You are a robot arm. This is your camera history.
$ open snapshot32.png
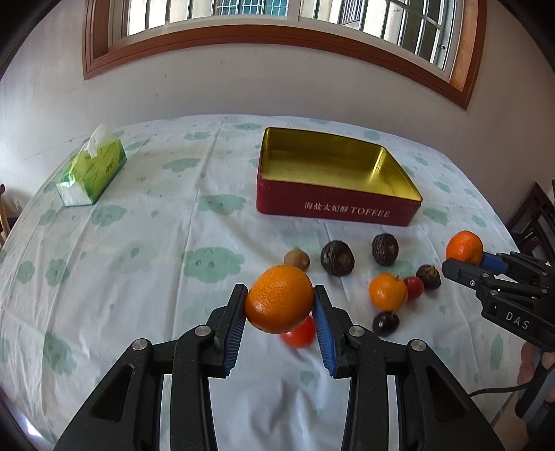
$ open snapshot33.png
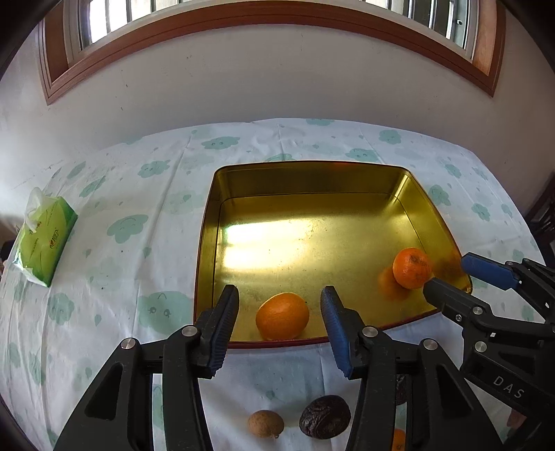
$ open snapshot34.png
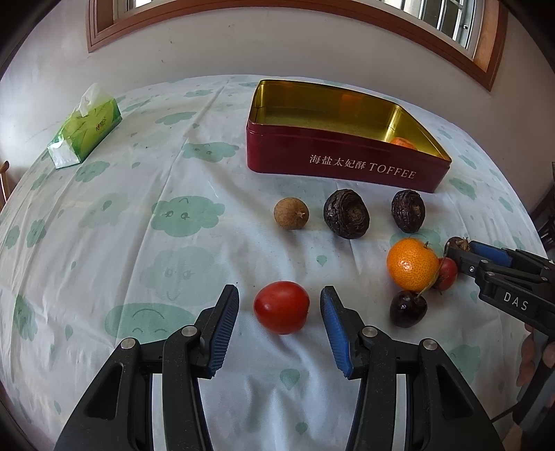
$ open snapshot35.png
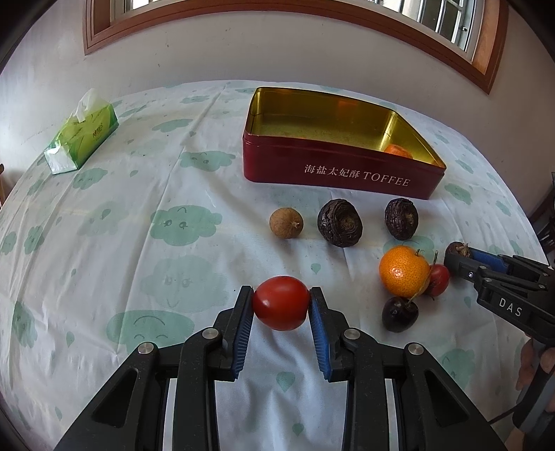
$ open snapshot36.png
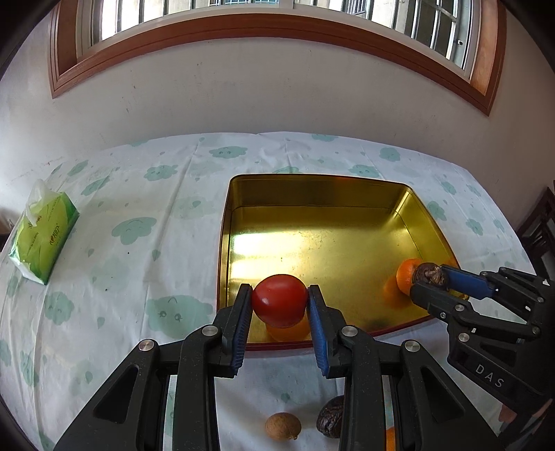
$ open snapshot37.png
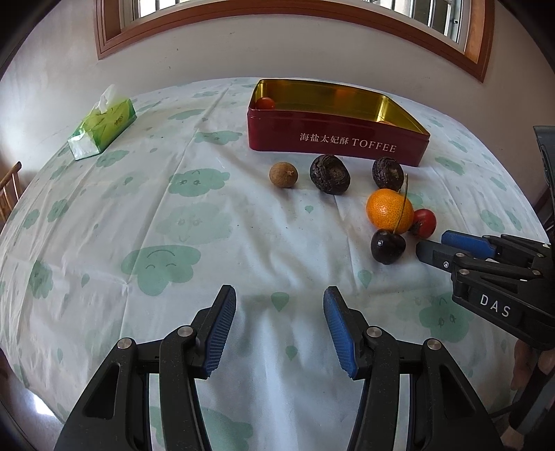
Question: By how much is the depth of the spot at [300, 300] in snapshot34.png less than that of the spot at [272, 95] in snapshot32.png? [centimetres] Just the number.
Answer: 46.8

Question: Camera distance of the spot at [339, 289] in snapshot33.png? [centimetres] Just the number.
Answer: 18.8

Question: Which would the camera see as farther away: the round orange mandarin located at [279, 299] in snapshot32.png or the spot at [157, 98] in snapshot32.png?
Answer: spot at [157, 98] in snapshot32.png

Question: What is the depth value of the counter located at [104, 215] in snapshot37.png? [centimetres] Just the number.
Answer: 17.1

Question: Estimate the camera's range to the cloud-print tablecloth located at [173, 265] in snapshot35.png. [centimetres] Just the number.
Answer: 14.9

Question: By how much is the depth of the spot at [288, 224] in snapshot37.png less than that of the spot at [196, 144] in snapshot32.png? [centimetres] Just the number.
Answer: 21.2

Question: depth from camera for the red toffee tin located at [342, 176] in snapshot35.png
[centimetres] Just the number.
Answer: 20.6

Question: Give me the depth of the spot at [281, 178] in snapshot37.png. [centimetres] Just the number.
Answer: 18.2

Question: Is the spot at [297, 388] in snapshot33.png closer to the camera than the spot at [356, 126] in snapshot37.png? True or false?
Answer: True.

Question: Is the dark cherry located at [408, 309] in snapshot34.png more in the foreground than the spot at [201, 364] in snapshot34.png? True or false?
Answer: False.

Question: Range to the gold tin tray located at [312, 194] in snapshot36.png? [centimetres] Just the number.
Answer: 25.9

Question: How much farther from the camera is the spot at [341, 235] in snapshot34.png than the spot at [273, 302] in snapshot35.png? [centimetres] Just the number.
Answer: 5.3

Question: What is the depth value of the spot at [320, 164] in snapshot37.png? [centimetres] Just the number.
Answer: 17.7

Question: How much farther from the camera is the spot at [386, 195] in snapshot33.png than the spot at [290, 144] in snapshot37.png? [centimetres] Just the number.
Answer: 3.4

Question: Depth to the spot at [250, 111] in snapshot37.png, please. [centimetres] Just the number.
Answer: 20.0

